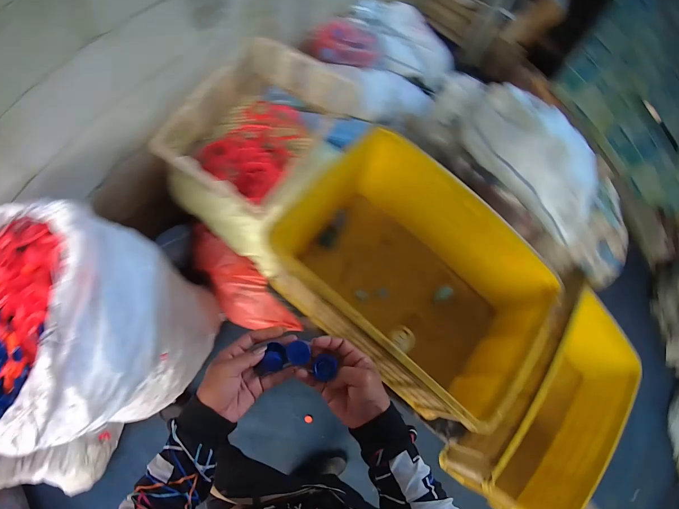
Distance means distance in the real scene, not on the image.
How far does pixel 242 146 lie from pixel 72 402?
76.2 cm

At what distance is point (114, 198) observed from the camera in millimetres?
909

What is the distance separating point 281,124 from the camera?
39.41 inches

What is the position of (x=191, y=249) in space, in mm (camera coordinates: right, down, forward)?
(-558, -27, 1225)

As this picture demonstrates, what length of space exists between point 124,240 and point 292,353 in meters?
0.513

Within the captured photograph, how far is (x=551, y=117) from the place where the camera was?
2.825 ft

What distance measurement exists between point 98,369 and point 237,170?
2.061ft

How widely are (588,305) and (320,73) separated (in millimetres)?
1042

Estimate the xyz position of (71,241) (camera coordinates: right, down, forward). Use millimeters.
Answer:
(-453, -33, 459)

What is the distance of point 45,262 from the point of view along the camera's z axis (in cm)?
49.5

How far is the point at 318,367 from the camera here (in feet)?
1.401

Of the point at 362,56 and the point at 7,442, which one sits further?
the point at 362,56

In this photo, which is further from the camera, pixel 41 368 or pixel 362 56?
pixel 362 56

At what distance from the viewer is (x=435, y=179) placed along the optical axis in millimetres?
835

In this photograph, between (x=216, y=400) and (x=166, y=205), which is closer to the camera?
(x=216, y=400)

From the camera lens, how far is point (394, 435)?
38.7 centimetres

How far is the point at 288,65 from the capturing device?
3.184 feet

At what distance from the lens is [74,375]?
0.451 m

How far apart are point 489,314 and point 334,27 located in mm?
1330

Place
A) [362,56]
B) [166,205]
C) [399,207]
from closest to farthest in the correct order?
[399,207]
[166,205]
[362,56]

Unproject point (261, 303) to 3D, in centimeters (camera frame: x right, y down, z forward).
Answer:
(-28.7, 17.9, 124.2)

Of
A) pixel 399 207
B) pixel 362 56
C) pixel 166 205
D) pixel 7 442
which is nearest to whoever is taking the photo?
pixel 7 442

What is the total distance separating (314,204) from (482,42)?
2486mm
